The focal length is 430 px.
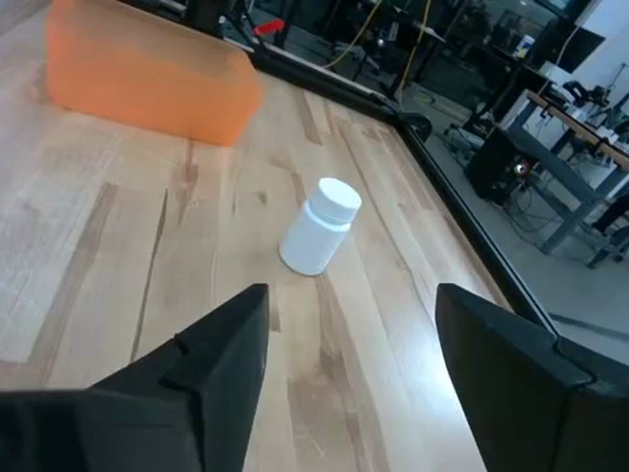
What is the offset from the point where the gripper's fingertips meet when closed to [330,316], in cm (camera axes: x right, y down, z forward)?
(0.0, 4.1, 20.5)

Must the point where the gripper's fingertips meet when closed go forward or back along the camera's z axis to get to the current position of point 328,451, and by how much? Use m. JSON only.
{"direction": "forward", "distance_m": 0.121}

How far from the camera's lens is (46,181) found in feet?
0.95

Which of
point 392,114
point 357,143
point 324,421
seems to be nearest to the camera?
point 324,421

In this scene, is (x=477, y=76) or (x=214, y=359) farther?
(x=477, y=76)

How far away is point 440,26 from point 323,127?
174.77 inches

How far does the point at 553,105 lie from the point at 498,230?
47.29 inches

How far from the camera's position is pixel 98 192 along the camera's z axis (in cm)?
30.6

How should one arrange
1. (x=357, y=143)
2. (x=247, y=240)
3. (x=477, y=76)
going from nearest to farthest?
(x=247, y=240), (x=357, y=143), (x=477, y=76)

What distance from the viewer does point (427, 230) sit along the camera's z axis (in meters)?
0.50

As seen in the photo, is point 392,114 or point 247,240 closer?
point 247,240

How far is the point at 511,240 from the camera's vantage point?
9.602 ft

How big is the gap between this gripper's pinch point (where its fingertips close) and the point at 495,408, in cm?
4.0

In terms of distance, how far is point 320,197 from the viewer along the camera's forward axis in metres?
0.30

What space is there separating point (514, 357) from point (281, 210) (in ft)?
1.09

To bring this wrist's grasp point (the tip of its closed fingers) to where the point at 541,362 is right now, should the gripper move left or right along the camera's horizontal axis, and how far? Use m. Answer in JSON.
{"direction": "right", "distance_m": 0.023}

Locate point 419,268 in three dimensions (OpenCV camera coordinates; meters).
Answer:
(0.105, 0.032, 0.426)

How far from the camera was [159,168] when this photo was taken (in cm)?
35.9

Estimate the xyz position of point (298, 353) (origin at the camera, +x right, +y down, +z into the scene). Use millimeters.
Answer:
(-10, 75, 274)

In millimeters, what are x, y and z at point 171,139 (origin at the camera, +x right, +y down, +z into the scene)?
(-135, -90, 402)

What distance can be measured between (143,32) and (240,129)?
0.487 feet

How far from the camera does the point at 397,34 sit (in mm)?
4168

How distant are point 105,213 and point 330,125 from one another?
1.321 ft

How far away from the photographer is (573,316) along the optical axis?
2415 millimetres

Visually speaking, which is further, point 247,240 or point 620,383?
point 247,240

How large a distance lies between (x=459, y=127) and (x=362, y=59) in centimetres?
122.5

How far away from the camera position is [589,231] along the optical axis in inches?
130.41
